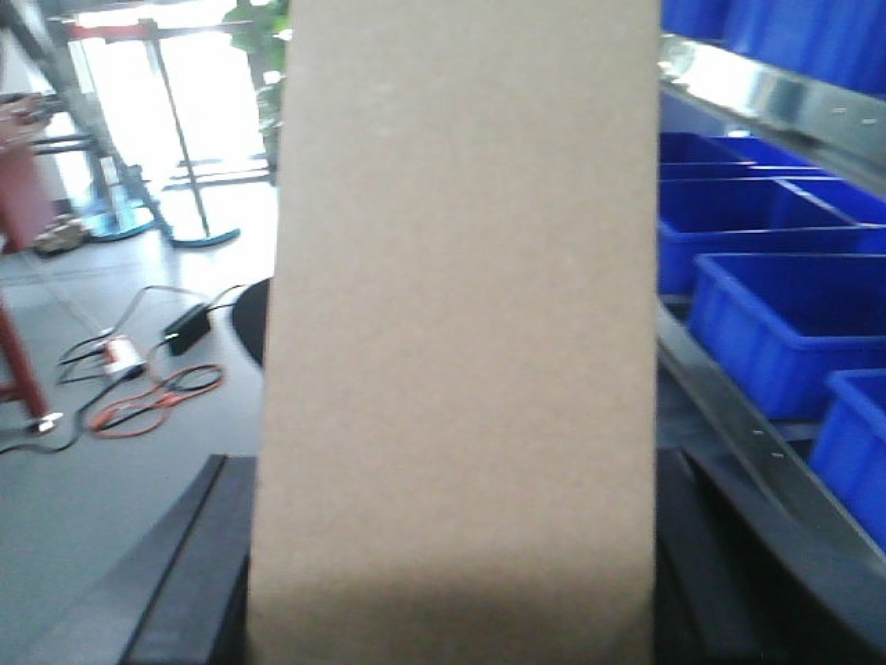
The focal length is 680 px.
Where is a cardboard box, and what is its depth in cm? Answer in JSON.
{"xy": [457, 306], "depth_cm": 8.2}
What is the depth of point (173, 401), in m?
1.955
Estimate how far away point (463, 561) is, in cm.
7.8
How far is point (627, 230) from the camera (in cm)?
8.4
